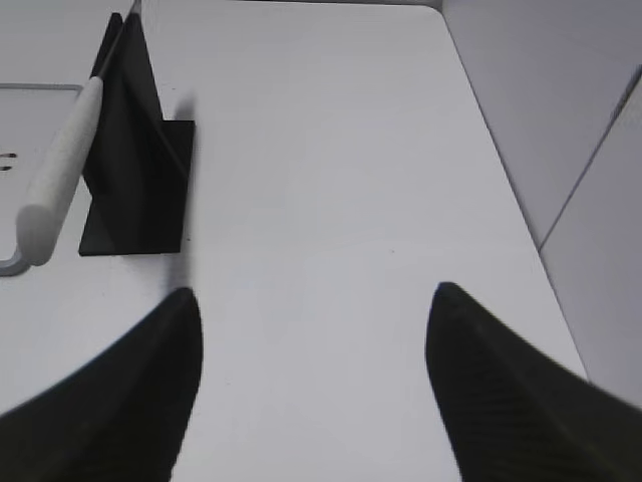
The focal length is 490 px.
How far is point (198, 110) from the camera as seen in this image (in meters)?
0.51

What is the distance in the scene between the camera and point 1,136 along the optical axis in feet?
1.51

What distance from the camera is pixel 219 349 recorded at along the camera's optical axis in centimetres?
36.0

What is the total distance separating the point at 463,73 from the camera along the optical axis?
57.7 centimetres

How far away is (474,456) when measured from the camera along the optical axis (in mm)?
94

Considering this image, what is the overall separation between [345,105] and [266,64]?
0.11 m

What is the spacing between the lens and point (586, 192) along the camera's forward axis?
0.37 metres

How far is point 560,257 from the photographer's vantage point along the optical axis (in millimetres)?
406

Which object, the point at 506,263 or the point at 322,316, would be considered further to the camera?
the point at 506,263

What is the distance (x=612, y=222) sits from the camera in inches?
13.52

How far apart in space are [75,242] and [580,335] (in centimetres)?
40.6

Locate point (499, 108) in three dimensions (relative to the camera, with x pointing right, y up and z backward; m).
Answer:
(0.179, 0.115, -0.503)

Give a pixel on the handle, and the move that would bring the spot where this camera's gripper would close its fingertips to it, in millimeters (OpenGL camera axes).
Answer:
(61, 170), offset (-135, 52, -138)

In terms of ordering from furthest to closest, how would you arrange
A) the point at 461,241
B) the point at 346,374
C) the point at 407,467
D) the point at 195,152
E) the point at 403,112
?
the point at 403,112 > the point at 195,152 > the point at 461,241 > the point at 346,374 > the point at 407,467

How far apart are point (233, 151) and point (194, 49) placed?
16.7 centimetres

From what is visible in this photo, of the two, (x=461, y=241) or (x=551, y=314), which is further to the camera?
(x=461, y=241)

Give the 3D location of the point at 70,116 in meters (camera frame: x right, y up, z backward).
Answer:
(-0.147, 0.061, -0.289)

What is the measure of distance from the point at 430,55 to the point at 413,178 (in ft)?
0.66
